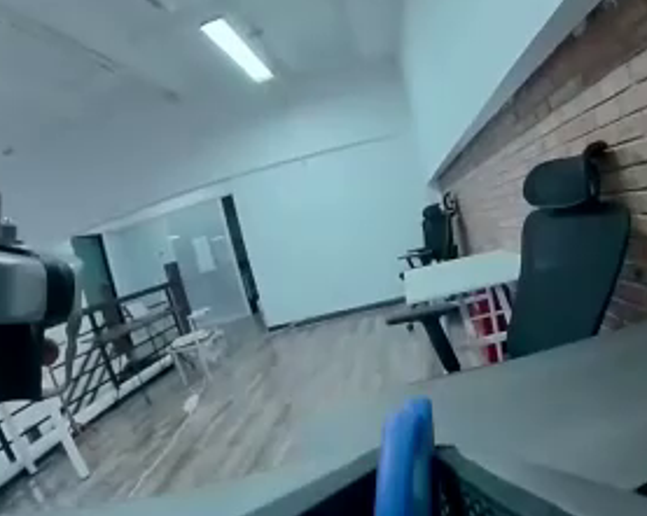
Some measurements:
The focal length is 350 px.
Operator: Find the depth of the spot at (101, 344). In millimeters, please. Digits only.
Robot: 3483
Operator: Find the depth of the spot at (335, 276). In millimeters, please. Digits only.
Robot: 4349
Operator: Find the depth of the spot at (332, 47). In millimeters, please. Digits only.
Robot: 3637
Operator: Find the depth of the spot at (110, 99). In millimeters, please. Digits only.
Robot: 3997
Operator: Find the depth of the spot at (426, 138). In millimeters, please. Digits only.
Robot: 3015
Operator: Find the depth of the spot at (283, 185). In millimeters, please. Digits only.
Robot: 4316
